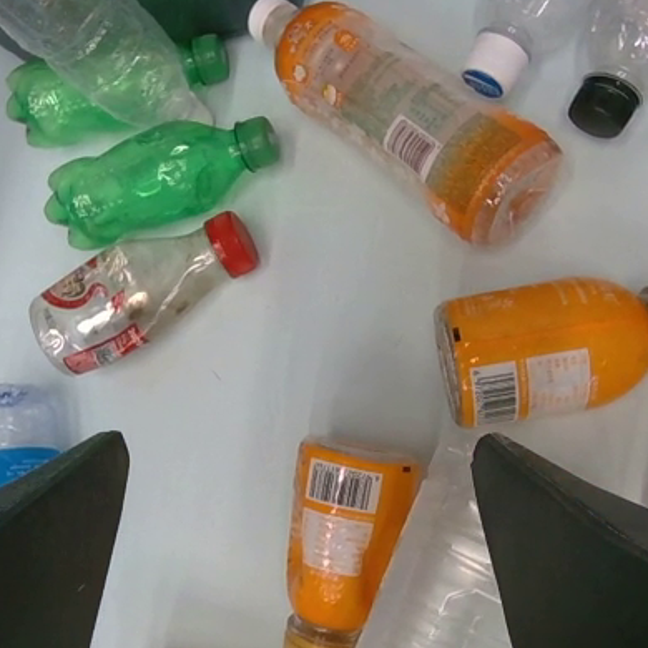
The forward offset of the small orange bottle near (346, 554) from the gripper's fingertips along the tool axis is 48 mm.
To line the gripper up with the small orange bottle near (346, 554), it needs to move 22 mm right.
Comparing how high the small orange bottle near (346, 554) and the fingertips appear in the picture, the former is lower.
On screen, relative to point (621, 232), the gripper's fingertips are lower.
